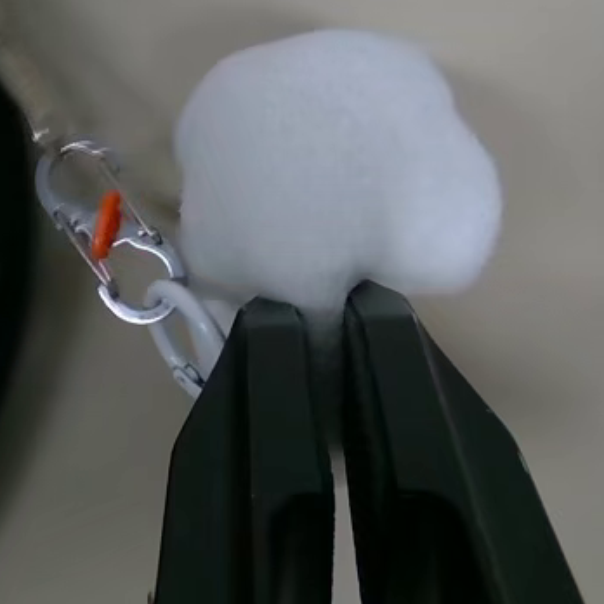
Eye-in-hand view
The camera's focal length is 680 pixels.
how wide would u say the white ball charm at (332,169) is 0.044 m
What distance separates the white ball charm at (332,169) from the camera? 0.088 m
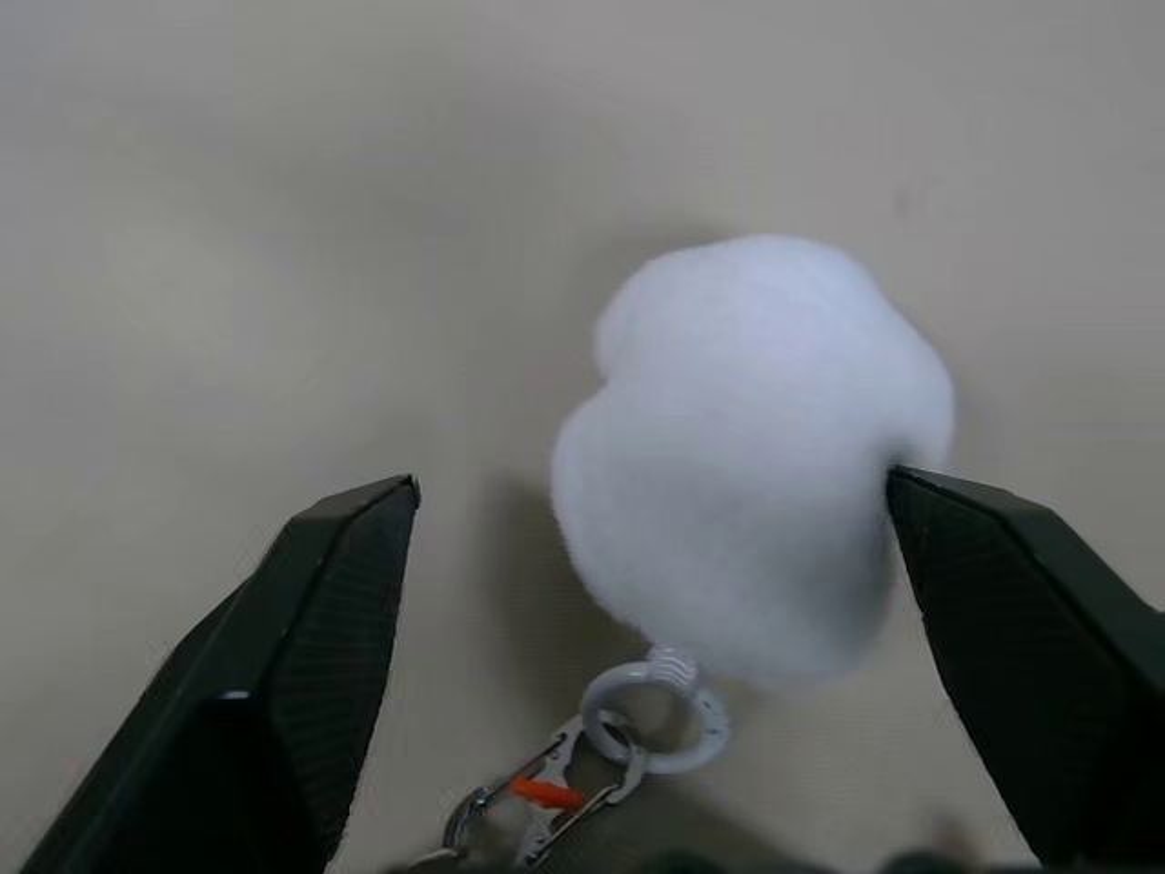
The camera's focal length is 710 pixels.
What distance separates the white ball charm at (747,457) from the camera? 0.092 m
